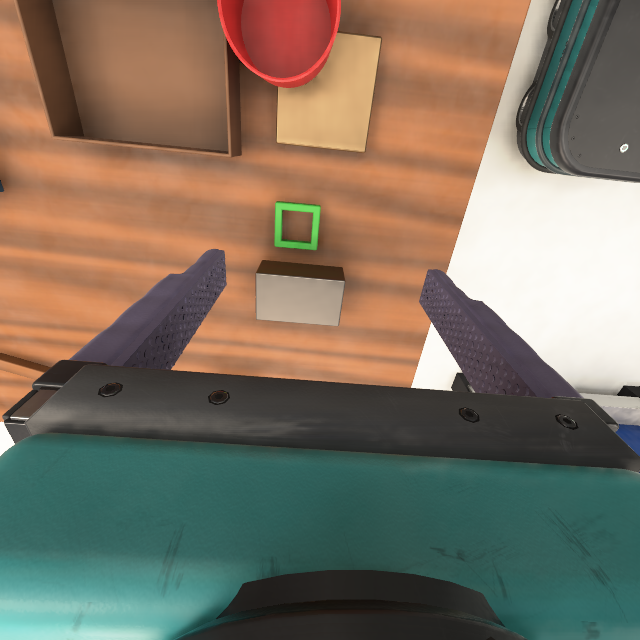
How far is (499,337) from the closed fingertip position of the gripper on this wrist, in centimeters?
10.9

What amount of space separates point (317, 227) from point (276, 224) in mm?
46

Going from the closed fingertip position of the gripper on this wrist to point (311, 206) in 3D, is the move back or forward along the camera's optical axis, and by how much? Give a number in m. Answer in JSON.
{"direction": "forward", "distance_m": 0.139}

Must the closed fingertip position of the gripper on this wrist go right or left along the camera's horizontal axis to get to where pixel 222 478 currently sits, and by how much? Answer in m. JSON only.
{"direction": "left", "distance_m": 0.021}

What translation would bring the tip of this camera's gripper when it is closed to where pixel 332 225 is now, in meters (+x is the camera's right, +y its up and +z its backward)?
(0.011, 0.081, -0.158)

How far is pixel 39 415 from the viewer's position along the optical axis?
63mm

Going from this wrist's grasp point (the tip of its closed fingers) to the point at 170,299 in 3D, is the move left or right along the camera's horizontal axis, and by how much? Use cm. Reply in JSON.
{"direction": "left", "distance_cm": 6.7}

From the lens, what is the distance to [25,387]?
0.483 metres

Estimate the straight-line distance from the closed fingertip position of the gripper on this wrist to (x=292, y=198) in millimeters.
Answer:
182

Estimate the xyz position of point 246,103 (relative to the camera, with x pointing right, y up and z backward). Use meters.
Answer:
(-0.072, 0.211, -0.308)

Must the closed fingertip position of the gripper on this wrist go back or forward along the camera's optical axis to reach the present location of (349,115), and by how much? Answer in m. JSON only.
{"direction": "forward", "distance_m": 0.094}

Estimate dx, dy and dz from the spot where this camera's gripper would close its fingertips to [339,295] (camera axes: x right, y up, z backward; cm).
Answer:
(1.8, 0.0, -15.3)

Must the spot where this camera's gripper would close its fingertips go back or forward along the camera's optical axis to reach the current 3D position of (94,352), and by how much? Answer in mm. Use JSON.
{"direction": "back", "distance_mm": 108}

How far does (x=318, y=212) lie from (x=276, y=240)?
5.7 centimetres

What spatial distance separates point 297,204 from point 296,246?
46 millimetres

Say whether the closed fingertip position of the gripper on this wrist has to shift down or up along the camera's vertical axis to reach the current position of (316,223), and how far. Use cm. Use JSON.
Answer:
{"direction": "up", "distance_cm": 8.0}

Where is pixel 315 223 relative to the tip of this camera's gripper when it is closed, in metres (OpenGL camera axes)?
(-0.009, 0.080, -0.148)

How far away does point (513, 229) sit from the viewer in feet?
3.963

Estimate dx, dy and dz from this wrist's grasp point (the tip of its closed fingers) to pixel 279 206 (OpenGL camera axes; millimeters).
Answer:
(-48, 96, -139)

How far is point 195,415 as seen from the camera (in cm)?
6.7
